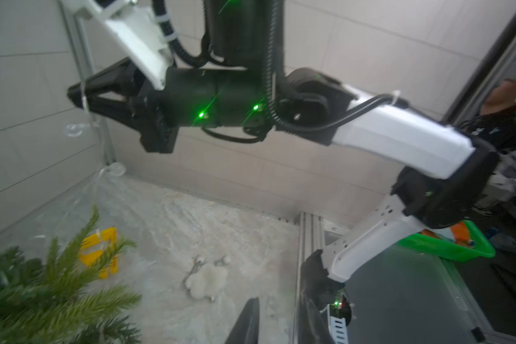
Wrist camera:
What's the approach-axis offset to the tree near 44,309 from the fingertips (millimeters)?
48 mm

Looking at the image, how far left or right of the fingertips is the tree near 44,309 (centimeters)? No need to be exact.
left 20 cm

